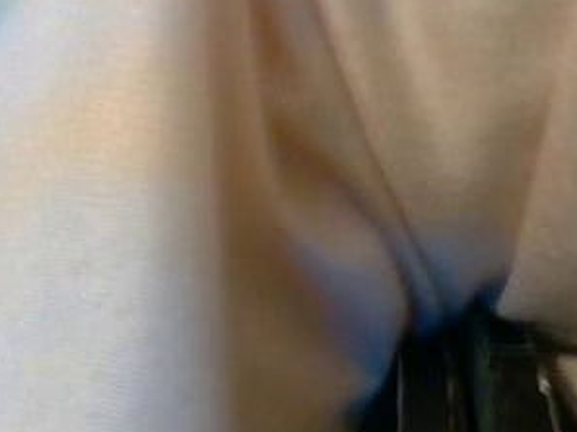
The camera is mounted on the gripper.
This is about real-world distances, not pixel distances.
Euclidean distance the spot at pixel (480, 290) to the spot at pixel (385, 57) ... 1.1 in.
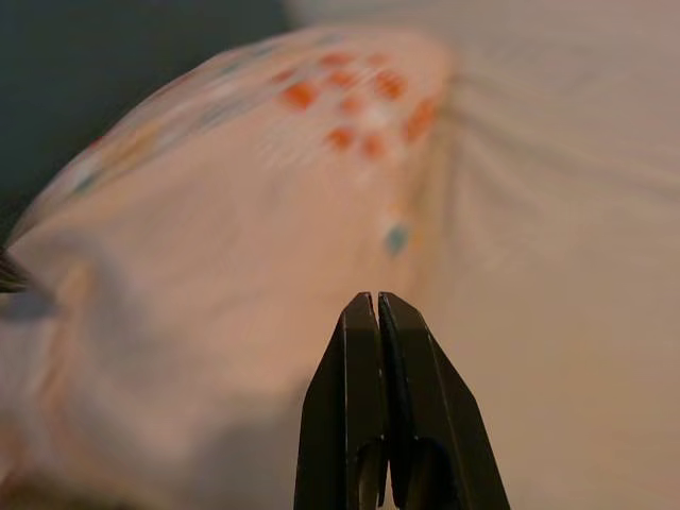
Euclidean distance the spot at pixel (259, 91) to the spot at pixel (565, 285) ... 12.0 in.
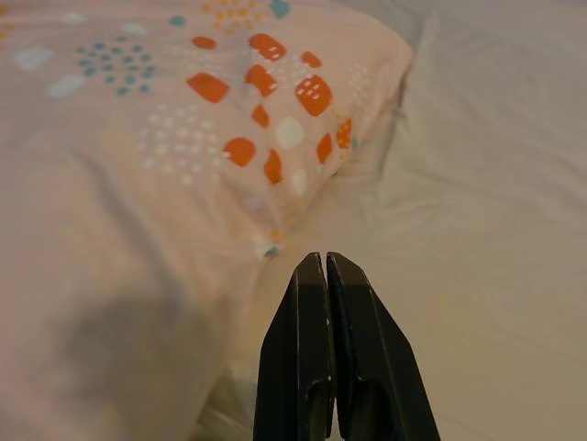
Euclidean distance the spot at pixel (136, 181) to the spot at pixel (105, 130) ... 1.8 in.
